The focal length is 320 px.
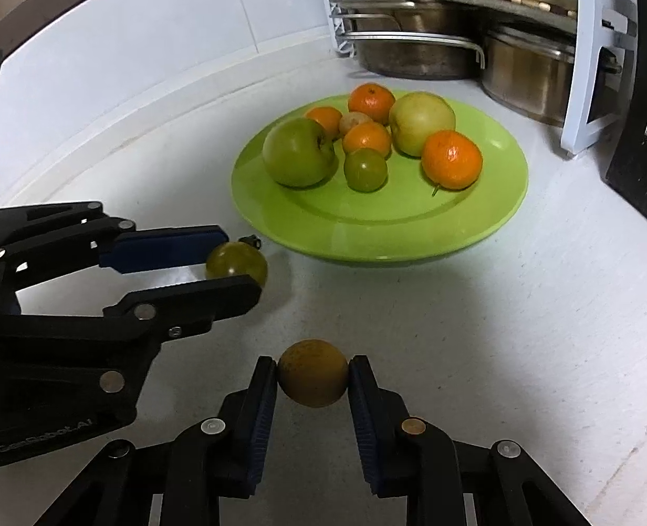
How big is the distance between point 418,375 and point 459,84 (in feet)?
1.186

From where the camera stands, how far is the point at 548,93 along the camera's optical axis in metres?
0.233

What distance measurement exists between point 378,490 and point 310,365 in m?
0.051

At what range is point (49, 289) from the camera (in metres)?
0.228

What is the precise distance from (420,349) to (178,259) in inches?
4.68

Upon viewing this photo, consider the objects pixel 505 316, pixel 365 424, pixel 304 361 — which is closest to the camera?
pixel 365 424

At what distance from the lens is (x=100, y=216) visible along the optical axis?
0.408 ft

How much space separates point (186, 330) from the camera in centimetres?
10.3

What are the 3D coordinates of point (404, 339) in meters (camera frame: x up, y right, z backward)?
(-0.036, 0.039, -0.149)

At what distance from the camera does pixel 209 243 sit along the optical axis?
0.460ft

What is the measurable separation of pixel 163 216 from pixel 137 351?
7.98 inches

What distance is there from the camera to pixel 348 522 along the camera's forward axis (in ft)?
0.327

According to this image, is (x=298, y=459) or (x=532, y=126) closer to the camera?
(x=298, y=459)

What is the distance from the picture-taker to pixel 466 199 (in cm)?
18.6

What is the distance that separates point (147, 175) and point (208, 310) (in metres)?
0.280

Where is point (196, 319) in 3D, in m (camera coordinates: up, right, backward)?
(-0.019, -0.044, -0.104)

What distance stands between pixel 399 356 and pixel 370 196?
4.35 inches

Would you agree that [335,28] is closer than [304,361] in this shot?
No

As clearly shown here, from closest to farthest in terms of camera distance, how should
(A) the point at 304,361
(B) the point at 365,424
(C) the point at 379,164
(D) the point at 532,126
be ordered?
(B) the point at 365,424, (A) the point at 304,361, (C) the point at 379,164, (D) the point at 532,126

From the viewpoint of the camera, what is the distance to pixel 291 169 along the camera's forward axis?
0.205 metres

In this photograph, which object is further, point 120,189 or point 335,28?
point 335,28

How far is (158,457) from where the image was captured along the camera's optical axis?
0.064 m

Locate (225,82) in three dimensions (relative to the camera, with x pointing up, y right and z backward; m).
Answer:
(0.274, -0.144, -0.420)
